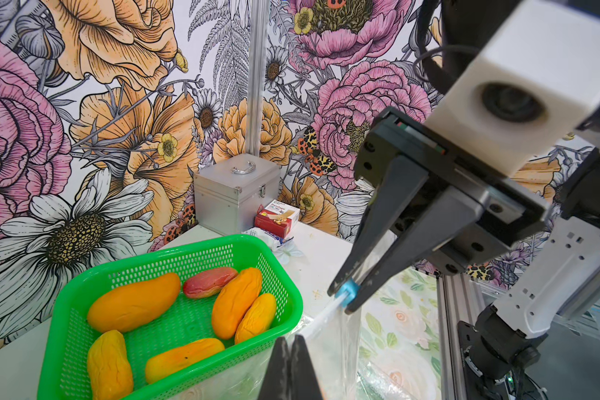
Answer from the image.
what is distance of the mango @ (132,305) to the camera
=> 44.6 cm
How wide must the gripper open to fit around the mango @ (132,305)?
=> 7.6 cm
